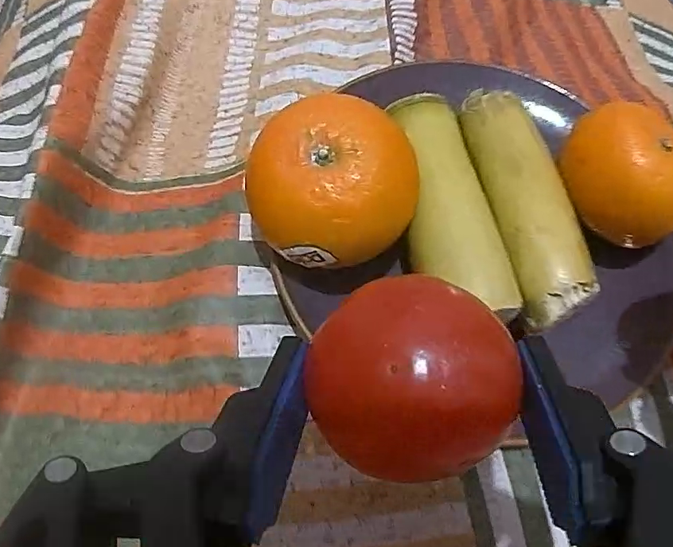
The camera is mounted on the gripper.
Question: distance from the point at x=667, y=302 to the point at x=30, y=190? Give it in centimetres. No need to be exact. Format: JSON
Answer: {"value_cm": 28}

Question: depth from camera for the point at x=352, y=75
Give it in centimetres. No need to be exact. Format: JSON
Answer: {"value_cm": 25}

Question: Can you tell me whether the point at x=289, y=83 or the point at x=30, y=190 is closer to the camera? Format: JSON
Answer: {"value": "point at x=30, y=190"}

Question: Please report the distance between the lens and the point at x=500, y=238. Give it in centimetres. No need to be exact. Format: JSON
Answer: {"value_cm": 18}

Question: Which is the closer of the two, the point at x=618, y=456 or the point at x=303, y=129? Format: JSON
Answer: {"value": "point at x=618, y=456"}

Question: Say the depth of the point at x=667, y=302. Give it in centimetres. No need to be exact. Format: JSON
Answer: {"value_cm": 18}

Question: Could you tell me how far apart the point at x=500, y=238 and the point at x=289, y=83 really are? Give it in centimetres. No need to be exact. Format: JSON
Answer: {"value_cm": 14}

